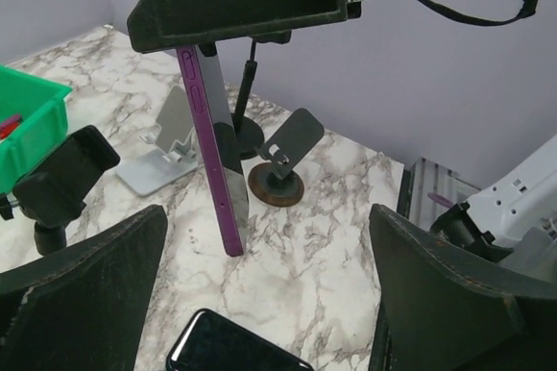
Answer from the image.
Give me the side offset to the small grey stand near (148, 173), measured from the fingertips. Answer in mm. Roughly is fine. Maybe 193 millimeters left.
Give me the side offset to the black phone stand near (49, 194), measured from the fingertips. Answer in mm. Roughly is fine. Maybe 134 millimeters left.
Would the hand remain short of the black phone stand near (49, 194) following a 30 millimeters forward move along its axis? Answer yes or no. Yes.
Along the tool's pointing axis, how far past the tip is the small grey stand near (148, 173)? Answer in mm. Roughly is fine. Around 264 millimeters to go.
